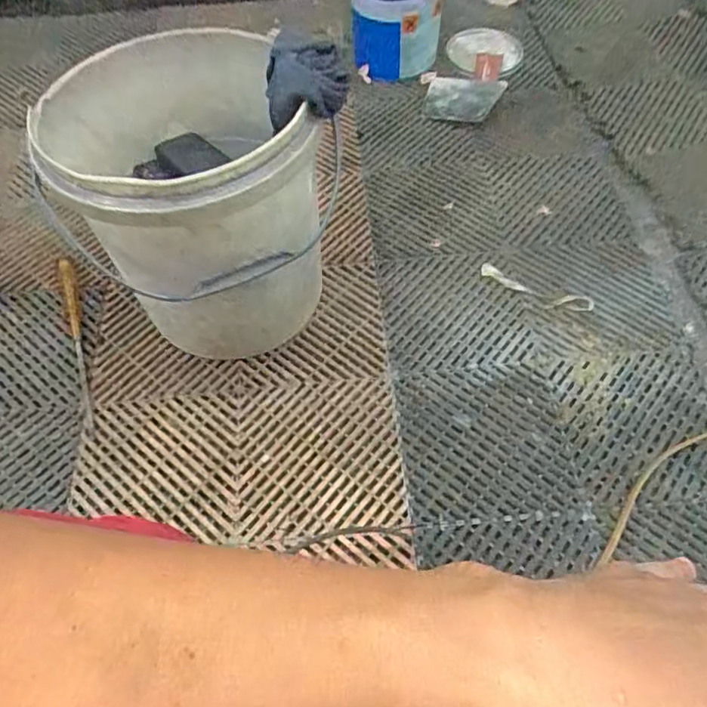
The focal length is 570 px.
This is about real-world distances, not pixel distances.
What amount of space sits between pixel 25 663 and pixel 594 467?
62.0 centimetres

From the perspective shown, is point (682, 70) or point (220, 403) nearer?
point (220, 403)

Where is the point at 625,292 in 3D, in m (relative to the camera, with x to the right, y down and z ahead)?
(0.389, -0.087, 0.809)

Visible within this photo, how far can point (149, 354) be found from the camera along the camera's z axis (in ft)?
2.534

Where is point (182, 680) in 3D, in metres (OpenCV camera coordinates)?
(-0.057, 0.110, 0.190)

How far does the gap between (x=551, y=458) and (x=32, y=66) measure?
1.197 m

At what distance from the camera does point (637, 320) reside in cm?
77.7

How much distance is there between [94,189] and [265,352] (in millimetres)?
308

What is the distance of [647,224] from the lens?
87.4 centimetres

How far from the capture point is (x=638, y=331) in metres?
0.767

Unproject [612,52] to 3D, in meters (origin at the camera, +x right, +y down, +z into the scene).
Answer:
(0.525, -0.611, 1.151)

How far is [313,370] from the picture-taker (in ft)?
2.459

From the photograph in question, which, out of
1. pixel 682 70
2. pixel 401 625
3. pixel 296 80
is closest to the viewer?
pixel 401 625

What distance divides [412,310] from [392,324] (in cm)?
3.6

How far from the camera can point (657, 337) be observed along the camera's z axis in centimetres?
76.0

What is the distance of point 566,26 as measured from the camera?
3.685 ft

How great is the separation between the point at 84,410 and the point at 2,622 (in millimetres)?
582

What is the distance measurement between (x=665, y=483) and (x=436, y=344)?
0.316 metres

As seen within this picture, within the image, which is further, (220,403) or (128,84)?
(220,403)

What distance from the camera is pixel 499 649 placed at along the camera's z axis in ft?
0.592

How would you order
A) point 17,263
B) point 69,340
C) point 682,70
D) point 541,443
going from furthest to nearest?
point 682,70 > point 17,263 > point 69,340 > point 541,443

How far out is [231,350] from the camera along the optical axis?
0.737 m

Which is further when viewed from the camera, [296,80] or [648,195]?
[648,195]
